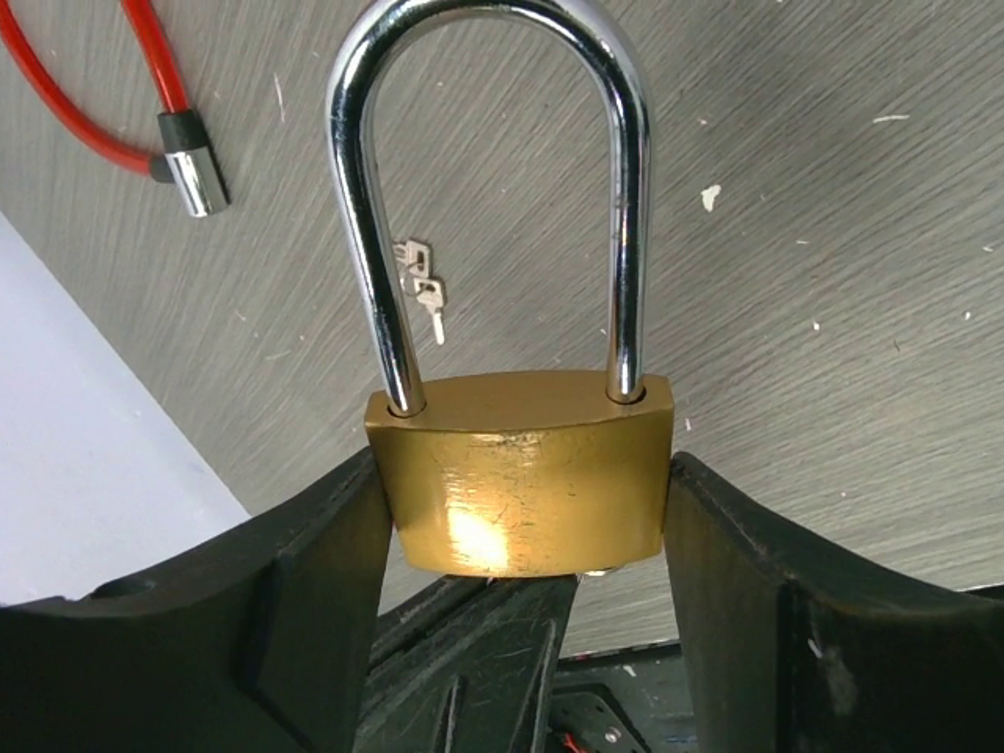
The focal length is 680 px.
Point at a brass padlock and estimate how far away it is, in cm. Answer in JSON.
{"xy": [521, 454], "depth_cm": 13.1}
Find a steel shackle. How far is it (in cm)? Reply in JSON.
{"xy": [364, 54], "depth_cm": 8.8}
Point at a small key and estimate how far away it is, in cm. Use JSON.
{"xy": [429, 289], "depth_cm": 36.3}
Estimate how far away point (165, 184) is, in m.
0.460
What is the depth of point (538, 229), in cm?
30.7
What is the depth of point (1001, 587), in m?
0.267
